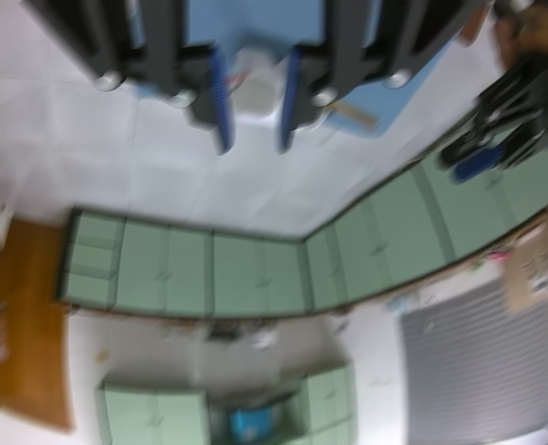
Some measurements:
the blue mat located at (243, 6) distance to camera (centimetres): 27
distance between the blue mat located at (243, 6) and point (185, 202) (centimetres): 153
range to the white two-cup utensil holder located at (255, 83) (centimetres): 32
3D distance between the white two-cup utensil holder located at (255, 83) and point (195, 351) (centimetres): 230
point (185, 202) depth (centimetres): 167
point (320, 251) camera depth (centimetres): 222
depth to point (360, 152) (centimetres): 140
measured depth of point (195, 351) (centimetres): 201
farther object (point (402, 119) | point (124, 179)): point (124, 179)
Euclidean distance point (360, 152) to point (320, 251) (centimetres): 107
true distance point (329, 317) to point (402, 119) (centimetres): 225
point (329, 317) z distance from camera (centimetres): 269
